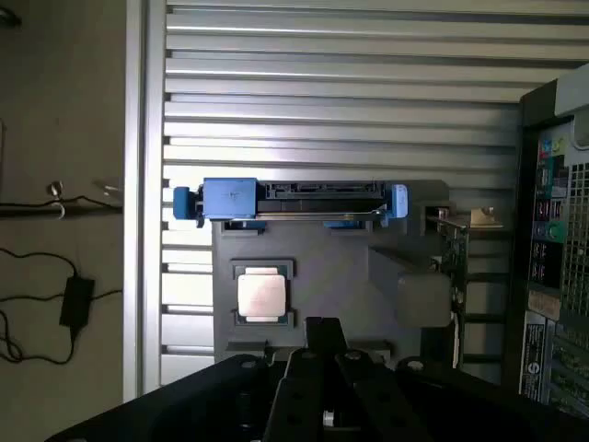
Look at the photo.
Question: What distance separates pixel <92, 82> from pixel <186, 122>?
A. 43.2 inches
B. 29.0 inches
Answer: A

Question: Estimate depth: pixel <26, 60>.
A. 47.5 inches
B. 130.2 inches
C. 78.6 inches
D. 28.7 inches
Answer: A

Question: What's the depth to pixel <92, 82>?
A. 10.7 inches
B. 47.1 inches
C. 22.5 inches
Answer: B

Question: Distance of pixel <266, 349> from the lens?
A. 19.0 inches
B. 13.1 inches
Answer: B

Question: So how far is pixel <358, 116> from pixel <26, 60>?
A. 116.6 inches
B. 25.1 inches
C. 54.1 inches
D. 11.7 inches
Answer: C

